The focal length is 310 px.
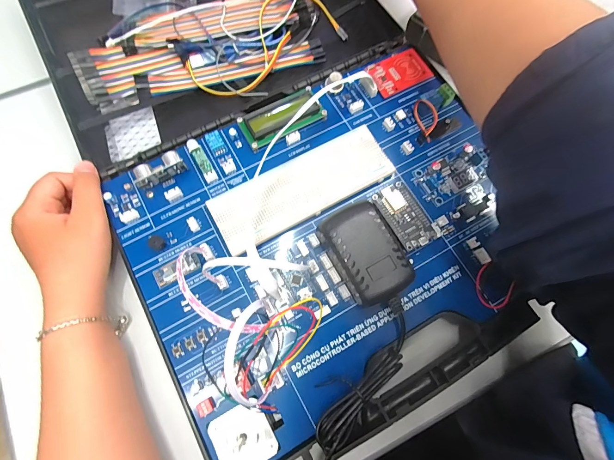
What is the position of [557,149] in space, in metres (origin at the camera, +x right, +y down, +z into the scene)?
(0.131, -0.042, 0.162)

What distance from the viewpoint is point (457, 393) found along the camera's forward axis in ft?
0.897

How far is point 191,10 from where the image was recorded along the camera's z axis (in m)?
0.352

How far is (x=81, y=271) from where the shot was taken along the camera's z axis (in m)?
0.243

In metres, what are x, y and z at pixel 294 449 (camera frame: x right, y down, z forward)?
(-0.009, 0.162, 0.228)

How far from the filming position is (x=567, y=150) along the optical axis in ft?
0.517

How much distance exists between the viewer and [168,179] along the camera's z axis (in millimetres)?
280

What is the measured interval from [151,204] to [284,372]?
18.5 cm

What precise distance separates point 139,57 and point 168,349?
30.4 centimetres

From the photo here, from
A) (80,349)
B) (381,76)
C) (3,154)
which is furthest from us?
(3,154)

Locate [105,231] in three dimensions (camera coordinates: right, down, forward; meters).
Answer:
(-0.172, 0.001, 0.263)

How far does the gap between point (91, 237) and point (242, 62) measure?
0.239 m

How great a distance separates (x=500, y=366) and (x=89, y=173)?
0.403m

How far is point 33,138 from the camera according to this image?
39.0 centimetres

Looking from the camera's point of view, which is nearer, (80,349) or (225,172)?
(80,349)

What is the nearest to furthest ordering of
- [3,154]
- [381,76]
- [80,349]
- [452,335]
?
[80,349] → [452,335] → [381,76] → [3,154]

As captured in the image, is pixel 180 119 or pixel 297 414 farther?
pixel 180 119

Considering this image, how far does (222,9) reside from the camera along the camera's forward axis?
35.2 centimetres

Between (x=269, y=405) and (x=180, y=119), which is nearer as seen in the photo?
(x=269, y=405)

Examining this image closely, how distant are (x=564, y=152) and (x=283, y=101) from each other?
0.227 metres

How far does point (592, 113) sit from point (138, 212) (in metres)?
0.316

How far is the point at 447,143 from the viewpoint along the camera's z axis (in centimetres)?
30.0

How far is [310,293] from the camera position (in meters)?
0.245
